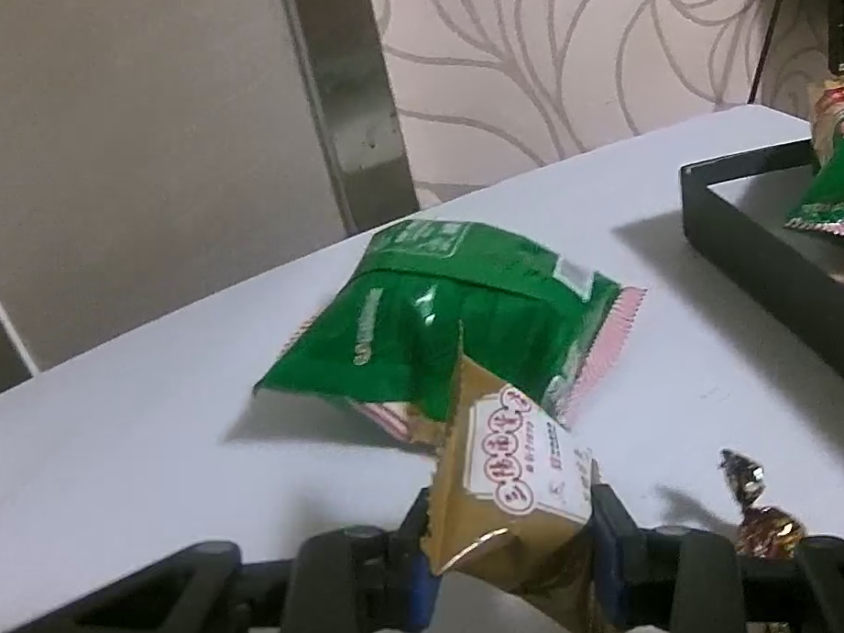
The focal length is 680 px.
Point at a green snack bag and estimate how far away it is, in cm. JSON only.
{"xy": [445, 323], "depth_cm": 24.0}
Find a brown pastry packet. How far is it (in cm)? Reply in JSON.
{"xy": [515, 506], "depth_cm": 12.6}
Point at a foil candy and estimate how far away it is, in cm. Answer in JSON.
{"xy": [761, 522], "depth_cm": 19.3}
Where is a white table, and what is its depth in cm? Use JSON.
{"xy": [87, 471], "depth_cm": 27.7}
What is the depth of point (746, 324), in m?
0.297
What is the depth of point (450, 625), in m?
0.198
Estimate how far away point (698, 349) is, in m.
0.288
